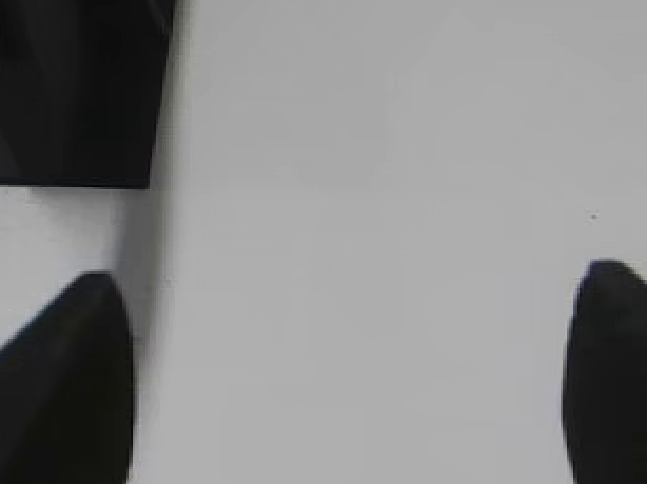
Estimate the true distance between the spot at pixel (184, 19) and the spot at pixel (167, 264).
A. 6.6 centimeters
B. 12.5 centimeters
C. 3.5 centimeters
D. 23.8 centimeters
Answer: B. 12.5 centimeters
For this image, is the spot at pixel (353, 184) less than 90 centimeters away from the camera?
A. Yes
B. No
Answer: A. Yes
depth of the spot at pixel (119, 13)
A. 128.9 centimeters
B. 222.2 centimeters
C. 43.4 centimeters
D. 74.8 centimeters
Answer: C. 43.4 centimeters
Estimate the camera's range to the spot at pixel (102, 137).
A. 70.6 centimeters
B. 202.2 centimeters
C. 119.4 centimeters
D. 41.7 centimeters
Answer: D. 41.7 centimeters
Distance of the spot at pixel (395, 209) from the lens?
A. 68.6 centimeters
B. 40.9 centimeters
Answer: B. 40.9 centimeters
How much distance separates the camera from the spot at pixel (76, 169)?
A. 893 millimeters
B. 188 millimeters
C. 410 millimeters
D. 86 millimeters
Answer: C. 410 millimeters
